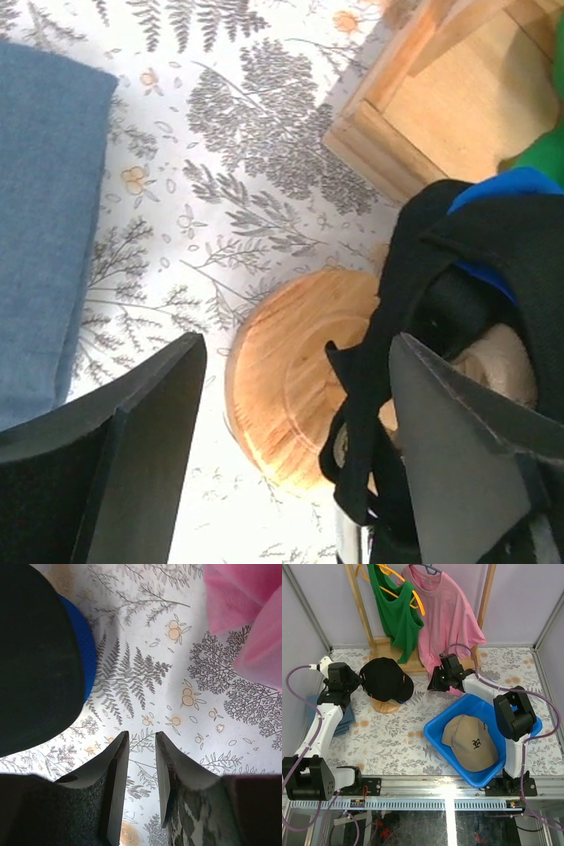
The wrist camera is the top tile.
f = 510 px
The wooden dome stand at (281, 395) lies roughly 18 centimetres from the fingertips.
